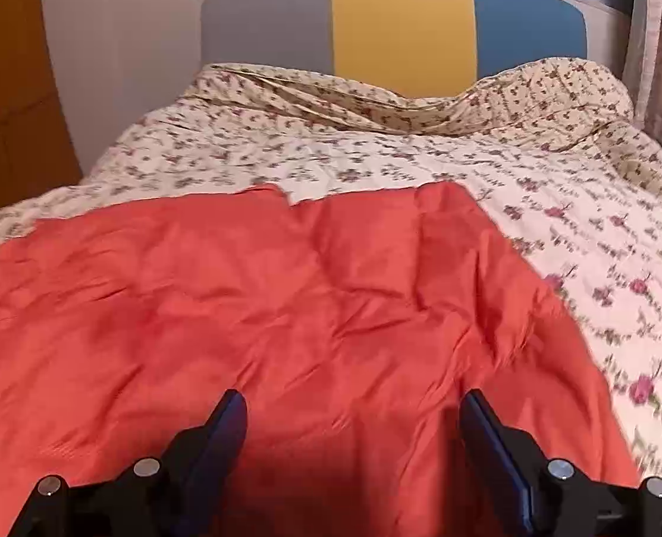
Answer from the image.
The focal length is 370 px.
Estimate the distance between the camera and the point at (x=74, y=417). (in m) 0.102 metres.
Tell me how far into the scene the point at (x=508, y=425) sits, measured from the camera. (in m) 0.104 metres.
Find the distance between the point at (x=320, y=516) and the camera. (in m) 0.094 metres.
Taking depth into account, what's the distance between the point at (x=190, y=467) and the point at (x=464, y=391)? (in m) 0.097 metres.
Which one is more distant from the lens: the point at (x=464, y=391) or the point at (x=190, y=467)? The point at (x=464, y=391).
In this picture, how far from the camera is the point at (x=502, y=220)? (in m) 0.303 metres.
